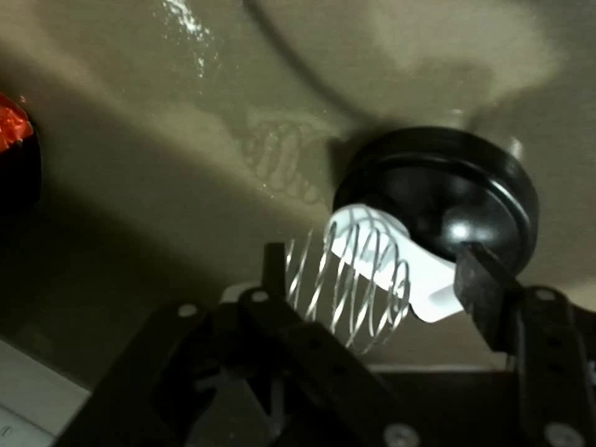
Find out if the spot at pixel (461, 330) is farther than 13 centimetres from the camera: Yes.
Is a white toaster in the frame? No.
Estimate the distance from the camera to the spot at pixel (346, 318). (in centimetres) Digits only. 33.6
